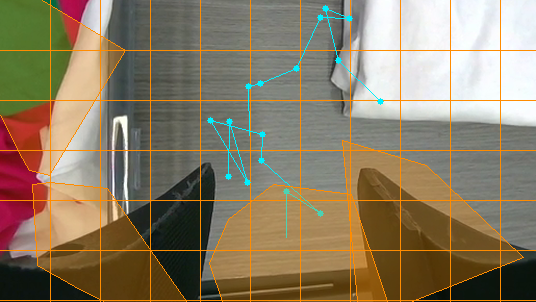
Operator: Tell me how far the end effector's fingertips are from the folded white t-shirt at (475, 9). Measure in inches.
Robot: 10.0 inches
